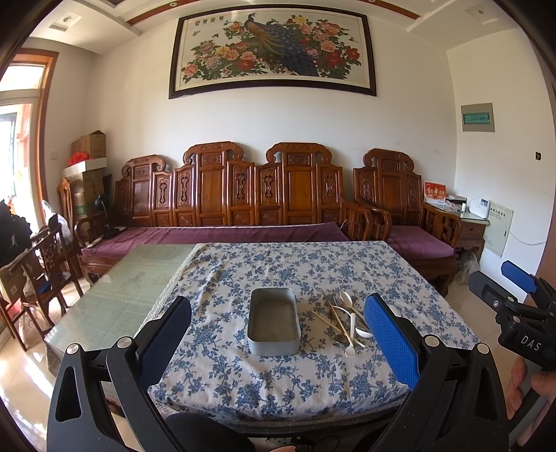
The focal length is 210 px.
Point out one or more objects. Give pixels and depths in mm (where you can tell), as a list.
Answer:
- peacock painting (273,49)
- grey metal tray (274,325): 542 mm
- counter (115,306): 552 mm
- blue-flowered tablecloth (278,268): 839 mm
- carved wooden sofa (250,195): 1669 mm

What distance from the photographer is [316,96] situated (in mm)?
1485

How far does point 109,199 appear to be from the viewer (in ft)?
5.50

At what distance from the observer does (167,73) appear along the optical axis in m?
1.35

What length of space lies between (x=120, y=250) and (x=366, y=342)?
60.23 inches

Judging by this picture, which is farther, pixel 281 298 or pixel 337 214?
pixel 337 214

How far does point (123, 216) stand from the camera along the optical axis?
5.505ft

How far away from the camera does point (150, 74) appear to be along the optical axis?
132.6cm

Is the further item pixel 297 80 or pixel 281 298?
pixel 297 80

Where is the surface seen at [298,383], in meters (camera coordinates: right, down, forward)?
(0.044, 0.309, 0.373)

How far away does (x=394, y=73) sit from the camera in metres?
1.34

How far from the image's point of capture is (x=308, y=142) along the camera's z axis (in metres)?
1.62

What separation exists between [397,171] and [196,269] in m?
1.76

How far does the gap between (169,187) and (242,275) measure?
1.32 m

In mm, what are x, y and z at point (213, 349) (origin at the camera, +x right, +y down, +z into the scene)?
(-155, 276, 452)

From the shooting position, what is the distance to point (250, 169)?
5.399ft

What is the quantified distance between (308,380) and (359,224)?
1.08 meters

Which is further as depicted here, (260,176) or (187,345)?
(260,176)
